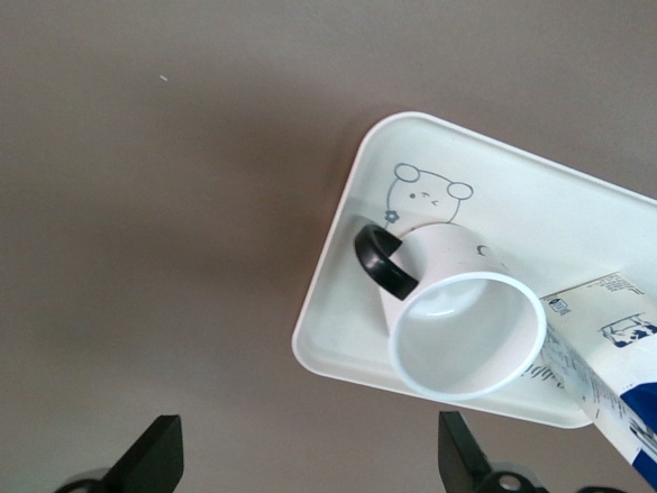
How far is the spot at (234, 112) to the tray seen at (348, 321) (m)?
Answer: Roughly 0.177 m.
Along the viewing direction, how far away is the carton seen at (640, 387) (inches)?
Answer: Roughly 9.7 in.
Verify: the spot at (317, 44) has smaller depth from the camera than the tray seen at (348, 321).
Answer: Yes.
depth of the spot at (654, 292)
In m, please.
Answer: Roughly 0.348 m.
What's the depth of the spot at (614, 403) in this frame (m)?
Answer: Roughly 0.275 m.
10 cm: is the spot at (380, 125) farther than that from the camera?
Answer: Yes.
